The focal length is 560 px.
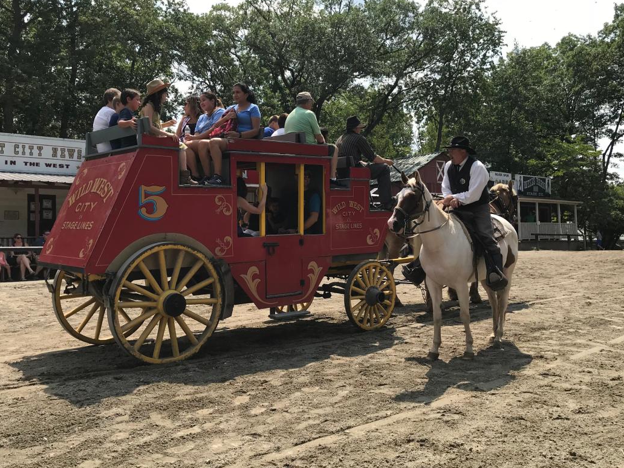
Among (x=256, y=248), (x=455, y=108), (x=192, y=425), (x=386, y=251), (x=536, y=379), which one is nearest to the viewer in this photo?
(x=192, y=425)

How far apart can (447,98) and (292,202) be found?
97.0 ft

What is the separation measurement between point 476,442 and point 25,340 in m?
5.98

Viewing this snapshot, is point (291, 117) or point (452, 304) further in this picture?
point (452, 304)

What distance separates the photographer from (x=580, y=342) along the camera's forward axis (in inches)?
270

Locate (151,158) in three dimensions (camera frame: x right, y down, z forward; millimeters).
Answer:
(-1606, -754, 5580)

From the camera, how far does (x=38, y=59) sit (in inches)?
1084

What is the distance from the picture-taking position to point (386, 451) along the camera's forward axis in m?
3.67

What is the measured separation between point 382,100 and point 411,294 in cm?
2503

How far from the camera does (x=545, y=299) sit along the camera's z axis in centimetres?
1059

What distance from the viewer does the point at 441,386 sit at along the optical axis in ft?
16.9

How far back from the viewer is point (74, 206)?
6.13m

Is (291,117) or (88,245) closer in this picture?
(88,245)

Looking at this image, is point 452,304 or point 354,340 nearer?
point 354,340

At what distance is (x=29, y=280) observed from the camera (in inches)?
612

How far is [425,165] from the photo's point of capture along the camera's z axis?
1172 inches

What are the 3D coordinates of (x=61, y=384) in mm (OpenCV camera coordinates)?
(-2266, 1357, 5066)

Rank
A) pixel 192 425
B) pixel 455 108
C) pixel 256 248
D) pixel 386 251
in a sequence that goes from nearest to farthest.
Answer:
pixel 192 425
pixel 256 248
pixel 386 251
pixel 455 108

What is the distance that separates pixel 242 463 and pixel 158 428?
86 centimetres

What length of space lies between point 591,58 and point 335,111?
17377 millimetres

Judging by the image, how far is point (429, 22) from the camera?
32.9 m

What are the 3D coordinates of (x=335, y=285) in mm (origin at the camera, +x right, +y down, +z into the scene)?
(327, 731, 8031)

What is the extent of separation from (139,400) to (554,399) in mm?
3414
